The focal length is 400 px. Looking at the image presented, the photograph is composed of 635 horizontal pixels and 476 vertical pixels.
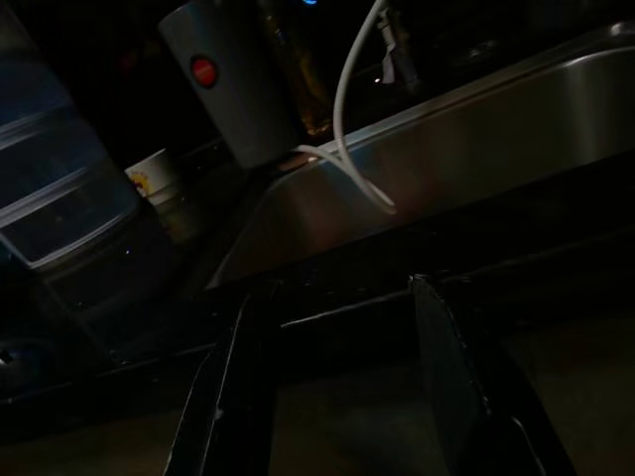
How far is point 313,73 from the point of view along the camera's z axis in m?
0.620

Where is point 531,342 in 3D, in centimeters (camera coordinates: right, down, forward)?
(7.8, 4.1, 14.4)

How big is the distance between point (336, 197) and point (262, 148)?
14.1 cm

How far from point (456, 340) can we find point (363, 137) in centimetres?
55.7

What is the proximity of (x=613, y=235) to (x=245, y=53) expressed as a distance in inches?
21.72

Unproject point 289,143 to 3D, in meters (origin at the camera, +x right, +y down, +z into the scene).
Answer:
(-0.045, -0.139, 0.637)

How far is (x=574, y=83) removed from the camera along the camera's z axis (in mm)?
509

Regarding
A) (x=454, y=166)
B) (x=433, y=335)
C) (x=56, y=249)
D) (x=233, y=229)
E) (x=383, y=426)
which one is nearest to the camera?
(x=433, y=335)

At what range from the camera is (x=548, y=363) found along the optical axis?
5.85 inches

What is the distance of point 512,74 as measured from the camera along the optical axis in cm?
54.7

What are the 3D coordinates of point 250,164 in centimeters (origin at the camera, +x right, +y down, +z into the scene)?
(-10.7, -10.6, 64.0)

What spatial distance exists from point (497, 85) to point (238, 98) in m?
0.370

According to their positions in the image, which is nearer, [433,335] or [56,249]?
[433,335]

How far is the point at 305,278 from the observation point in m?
0.196

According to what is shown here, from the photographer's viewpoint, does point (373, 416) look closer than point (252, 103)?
Yes

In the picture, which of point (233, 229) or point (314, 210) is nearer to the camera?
point (233, 229)

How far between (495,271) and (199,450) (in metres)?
0.117

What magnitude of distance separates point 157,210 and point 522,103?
60.8cm

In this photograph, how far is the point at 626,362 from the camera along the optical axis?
154mm

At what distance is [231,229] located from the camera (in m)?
0.495

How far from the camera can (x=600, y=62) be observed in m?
0.491

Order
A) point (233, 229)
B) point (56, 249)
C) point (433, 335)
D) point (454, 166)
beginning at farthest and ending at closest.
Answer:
point (56, 249) > point (454, 166) > point (233, 229) > point (433, 335)

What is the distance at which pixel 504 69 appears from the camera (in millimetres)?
557
